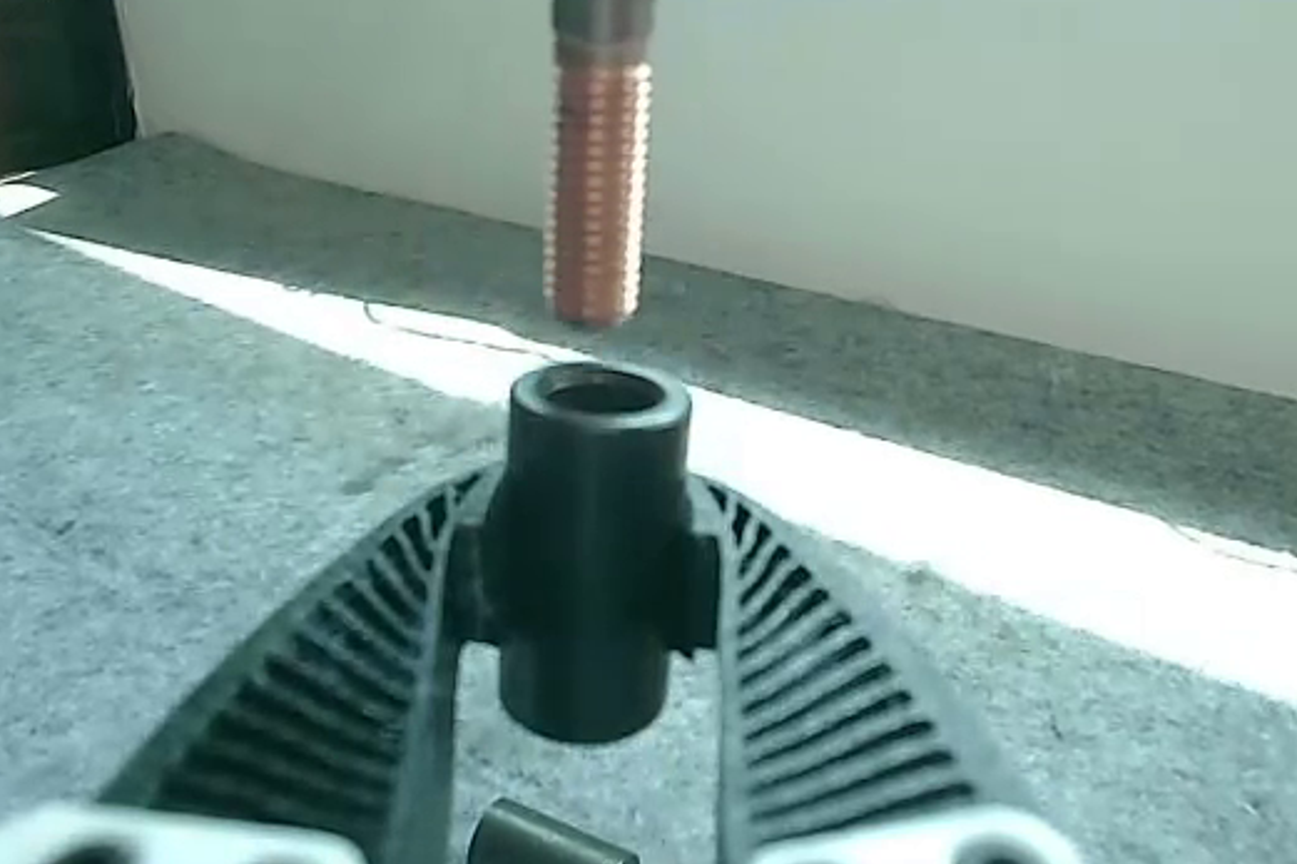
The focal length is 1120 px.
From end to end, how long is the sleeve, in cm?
Somewhere around 4.0 centimetres.
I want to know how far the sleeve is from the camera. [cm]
It's about 11.2 centimetres away.
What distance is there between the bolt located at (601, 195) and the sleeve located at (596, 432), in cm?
About 2.4 centimetres apart.
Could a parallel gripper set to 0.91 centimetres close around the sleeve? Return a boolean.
False
